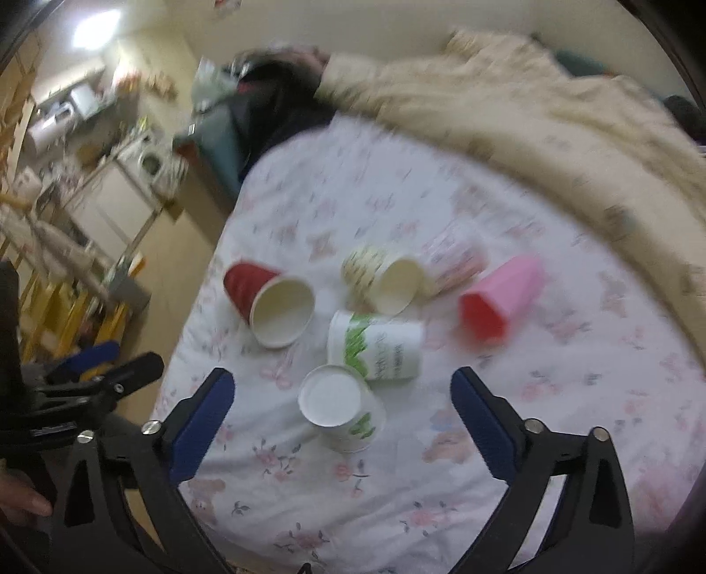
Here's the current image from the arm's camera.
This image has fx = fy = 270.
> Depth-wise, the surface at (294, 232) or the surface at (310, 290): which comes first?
the surface at (310, 290)
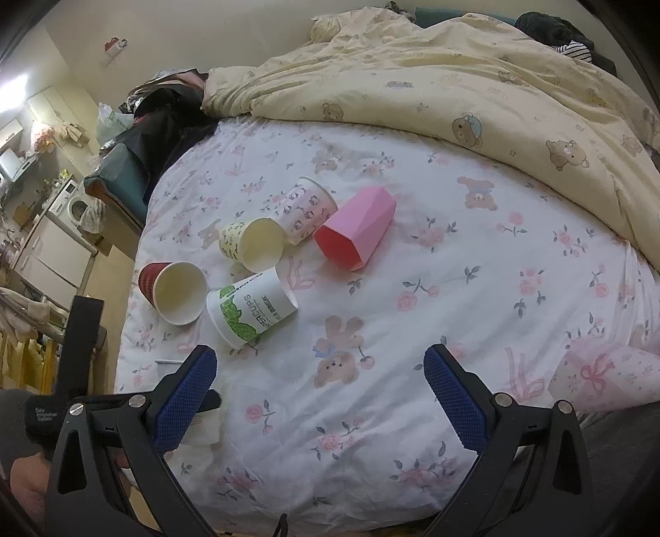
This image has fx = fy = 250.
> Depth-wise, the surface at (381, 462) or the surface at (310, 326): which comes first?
the surface at (381, 462)
